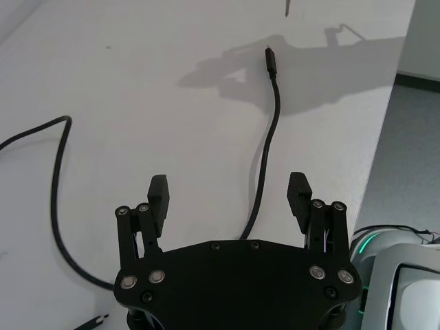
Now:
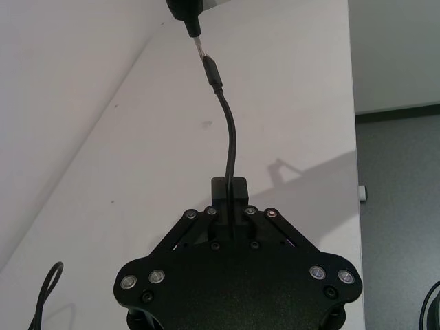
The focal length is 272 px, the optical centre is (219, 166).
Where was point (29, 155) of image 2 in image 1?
out of view
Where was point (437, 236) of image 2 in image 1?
[391, 195]
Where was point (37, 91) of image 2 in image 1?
out of view
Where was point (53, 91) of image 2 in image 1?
out of view
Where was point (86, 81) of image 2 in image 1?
out of view
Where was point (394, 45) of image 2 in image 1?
out of view
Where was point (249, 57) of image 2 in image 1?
out of view
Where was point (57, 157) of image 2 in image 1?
out of view
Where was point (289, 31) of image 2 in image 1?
out of view
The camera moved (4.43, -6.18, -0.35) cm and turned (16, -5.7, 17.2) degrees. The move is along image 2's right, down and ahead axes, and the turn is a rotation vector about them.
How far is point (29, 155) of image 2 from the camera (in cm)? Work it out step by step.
In image 1: out of view, so can't triangulate
Estimated depth ≈ 52.0 cm
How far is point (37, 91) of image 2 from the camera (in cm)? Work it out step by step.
In image 1: out of view, so can't triangulate
Estimated depth ≈ 52.9 cm
